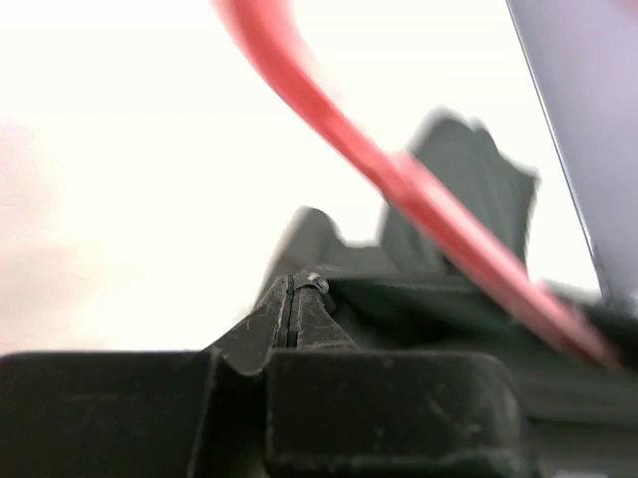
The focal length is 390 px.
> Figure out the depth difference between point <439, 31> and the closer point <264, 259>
0.133 metres
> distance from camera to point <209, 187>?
0.307 metres
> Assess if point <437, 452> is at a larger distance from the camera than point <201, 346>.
No
